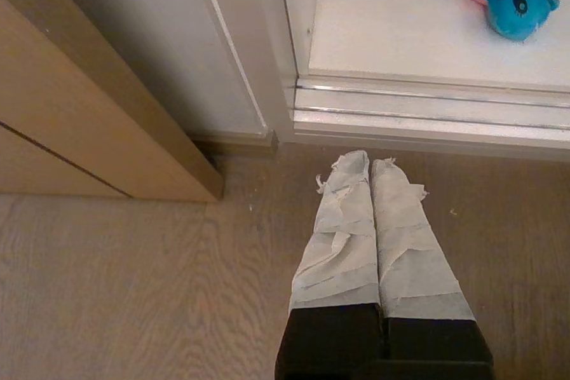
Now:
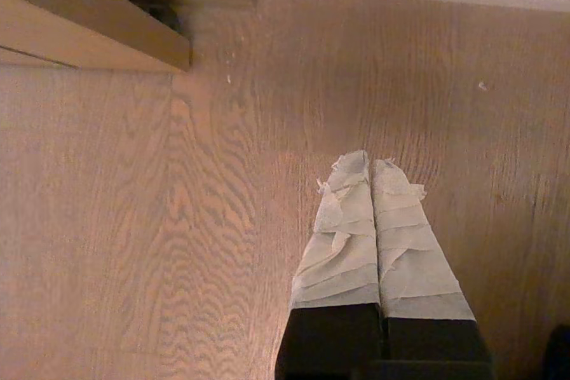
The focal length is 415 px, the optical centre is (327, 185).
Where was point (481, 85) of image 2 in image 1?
[452, 211]
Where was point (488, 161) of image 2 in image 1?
[466, 273]
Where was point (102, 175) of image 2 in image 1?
[135, 287]
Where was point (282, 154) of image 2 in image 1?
[291, 268]
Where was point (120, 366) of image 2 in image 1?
out of view
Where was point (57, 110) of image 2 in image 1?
[108, 232]
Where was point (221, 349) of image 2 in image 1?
out of view
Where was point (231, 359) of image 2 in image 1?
out of view
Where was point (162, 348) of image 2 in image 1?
out of view
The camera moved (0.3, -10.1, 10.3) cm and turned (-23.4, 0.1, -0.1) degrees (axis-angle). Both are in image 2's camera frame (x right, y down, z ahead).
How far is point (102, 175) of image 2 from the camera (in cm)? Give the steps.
Match in image 1: (135, 287)
Lens distortion: small
Corrected for the turn = (135, 287) rotated by (23.4, -0.1, 0.1) degrees = (137, 115)
Shift in y = 115 - 175 = -60 px
Pixels from centre = 115 - 185 = -70 px
Depth = (focal length * move down - pixels from centre * move ahead) / shift = (415 * (-10.1) - (-70) * 10.3) / (-60) = (-4191.5 - (-721)) / (-60) = -3470.5 / (-60) = 57.8 cm
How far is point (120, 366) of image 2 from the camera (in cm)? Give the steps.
Match in image 1: out of view, so can't triangulate
Estimated depth ≈ 62.5 cm
